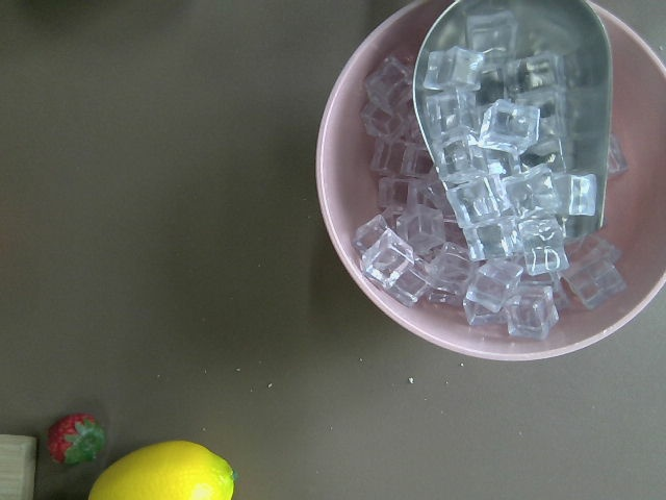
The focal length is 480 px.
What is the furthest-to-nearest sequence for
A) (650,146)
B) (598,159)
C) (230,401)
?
(230,401) > (650,146) > (598,159)

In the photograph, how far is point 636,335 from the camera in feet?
1.129

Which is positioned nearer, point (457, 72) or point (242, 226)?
point (457, 72)

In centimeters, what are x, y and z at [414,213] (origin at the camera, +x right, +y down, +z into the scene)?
(4.9, -2.1, 29.1)

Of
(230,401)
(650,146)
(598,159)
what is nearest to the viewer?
(598,159)

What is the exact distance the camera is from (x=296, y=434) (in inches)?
13.26

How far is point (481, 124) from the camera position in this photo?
26.2 centimetres

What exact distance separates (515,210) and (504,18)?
105 mm

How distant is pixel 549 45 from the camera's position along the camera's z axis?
0.847ft

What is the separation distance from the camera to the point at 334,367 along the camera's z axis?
340 mm

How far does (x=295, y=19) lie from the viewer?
1.157ft

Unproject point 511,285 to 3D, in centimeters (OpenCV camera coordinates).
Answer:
(9.8, 2.1, 26.6)

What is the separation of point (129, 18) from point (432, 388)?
13.59 inches

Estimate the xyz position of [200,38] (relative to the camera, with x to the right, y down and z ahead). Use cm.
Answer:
(-9.8, -15.3, 35.1)

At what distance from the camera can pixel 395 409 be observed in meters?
0.339

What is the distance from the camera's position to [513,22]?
26.1 cm

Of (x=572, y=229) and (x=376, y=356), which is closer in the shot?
(x=572, y=229)

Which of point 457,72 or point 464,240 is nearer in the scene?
point 457,72

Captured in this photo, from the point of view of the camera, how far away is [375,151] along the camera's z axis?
0.323 m

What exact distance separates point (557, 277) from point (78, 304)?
1.033 feet

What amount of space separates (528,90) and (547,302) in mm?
117

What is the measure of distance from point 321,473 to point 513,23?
30.8 cm

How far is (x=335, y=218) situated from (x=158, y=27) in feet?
0.702
